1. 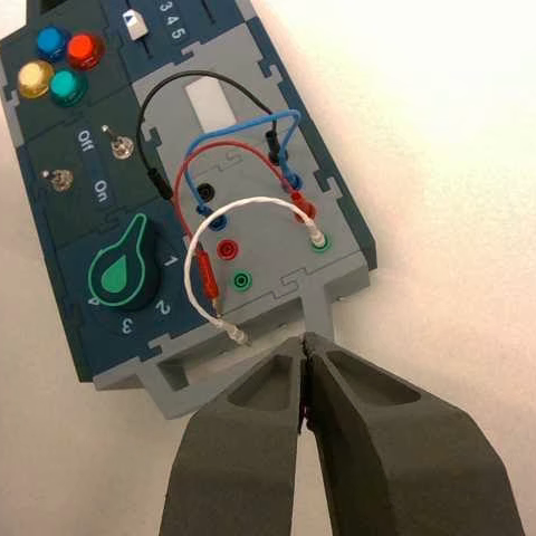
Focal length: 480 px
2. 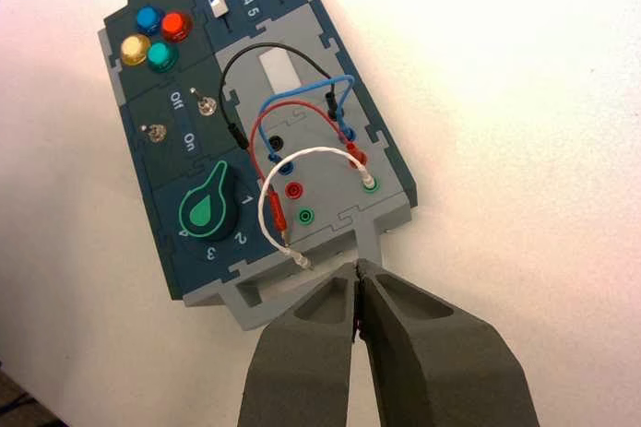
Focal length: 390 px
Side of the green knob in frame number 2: left.
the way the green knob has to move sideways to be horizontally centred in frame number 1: right.
